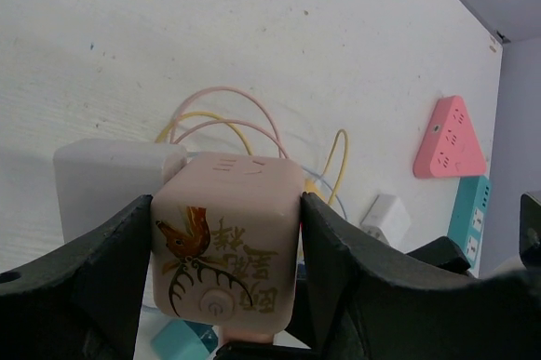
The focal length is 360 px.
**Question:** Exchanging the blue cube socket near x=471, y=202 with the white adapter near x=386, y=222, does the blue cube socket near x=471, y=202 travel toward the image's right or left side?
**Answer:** Left

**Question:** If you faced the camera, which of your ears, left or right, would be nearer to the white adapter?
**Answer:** Left

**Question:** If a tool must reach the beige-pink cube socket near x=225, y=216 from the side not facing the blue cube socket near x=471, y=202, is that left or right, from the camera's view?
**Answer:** Left

